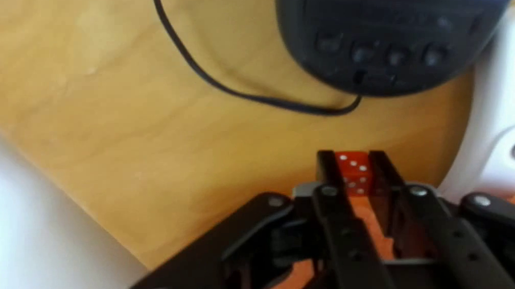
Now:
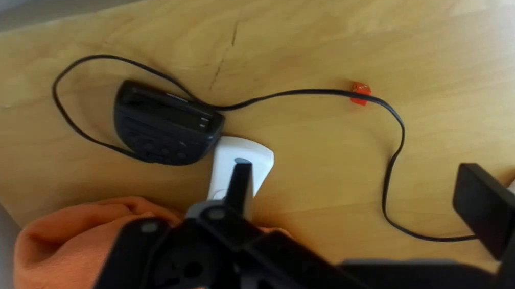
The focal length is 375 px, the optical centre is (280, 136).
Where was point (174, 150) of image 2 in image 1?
[419, 50]
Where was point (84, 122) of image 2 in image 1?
[214, 65]
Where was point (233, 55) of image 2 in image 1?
out of view
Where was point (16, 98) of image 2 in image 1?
[98, 52]
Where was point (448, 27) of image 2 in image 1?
out of view
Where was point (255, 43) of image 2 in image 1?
out of view
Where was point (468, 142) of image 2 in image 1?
out of view
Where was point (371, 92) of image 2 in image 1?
out of view
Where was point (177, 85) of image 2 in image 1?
out of view
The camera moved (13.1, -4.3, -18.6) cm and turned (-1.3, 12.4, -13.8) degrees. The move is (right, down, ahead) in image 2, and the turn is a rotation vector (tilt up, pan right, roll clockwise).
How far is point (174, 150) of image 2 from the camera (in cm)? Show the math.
Same point in image 1: (419, 50)
Lens distortion: small
With the camera's turn undone = (419, 50) rotated by (1.3, -12.4, 13.8) degrees = (350, 71)
Shift in x = 350 − 174 = 176 px
Pixels from centre = 350 − 280 = 70 px
Depth = (focal length × move right − pixels from centre × move ahead) / shift = (375 × 13.1 − 70 × (-18.6)) / 176 = (4912.5 − (-1302)) / 176 = 6214.5 / 176 = 35.3 cm
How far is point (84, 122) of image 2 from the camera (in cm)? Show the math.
Same point in image 1: (214, 65)
Lens distortion: small
With the camera's turn undone = (214, 65) rotated by (1.3, -12.4, 13.8) degrees = (148, 27)
Shift in y = 27 − 122 = -95 px
Pixels from centre = 27 − 136 = -109 px
Depth = (focal length × move down − pixels from centre × move ahead) / shift = (375 × (-4.3) − (-109) × (-18.6)) / (-95) = (-1612.5 − 2027.4) / (-95) = -3639.9 / (-95) = 38.3 cm
